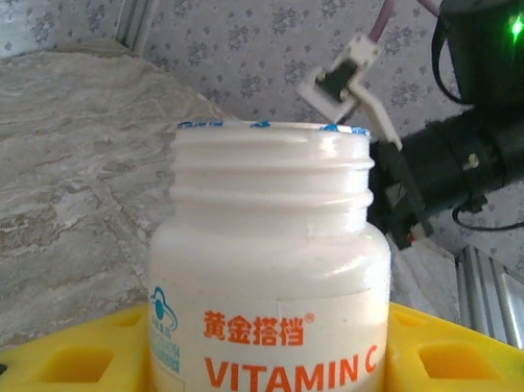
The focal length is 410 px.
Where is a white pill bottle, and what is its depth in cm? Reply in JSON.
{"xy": [269, 280], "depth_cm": 5.8}
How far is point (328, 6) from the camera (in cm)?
64.5
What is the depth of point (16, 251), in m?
0.349
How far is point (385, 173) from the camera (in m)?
0.245
